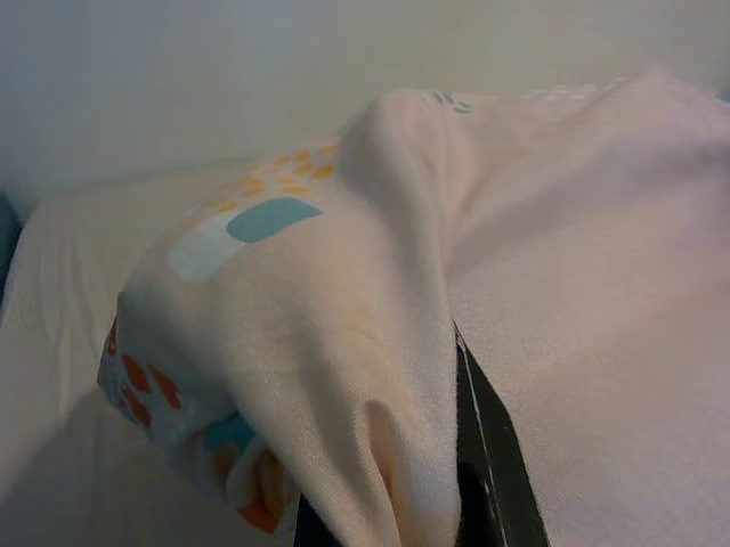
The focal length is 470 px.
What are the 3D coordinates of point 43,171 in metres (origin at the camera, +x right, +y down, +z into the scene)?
(-0.571, -0.179, 0.822)

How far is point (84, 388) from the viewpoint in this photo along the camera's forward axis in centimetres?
37.8

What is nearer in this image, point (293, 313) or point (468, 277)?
point (293, 313)

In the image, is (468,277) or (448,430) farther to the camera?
(468,277)

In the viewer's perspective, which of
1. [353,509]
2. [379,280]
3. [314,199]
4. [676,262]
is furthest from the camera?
[676,262]

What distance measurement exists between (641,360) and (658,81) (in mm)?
134

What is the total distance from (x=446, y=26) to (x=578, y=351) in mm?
904

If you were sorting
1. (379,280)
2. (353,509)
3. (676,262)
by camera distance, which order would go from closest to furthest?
(353,509), (379,280), (676,262)

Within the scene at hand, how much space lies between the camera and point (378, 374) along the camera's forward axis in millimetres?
68

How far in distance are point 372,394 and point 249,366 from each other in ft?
0.066

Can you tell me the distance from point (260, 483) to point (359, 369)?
3.5 centimetres

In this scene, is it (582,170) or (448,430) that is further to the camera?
(582,170)

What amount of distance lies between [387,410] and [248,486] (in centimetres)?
4.0

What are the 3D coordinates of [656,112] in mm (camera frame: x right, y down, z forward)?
(100, -56, 161)

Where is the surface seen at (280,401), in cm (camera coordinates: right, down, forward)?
(-1.3, 1.9, 6.8)

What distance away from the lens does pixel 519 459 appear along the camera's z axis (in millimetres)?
68

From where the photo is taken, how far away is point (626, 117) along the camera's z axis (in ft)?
0.516

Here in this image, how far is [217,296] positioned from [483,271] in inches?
2.60

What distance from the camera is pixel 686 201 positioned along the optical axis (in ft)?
0.505

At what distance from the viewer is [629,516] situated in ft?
0.270

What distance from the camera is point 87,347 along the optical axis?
422 millimetres

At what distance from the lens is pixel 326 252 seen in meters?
0.088

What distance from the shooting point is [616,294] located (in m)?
0.126
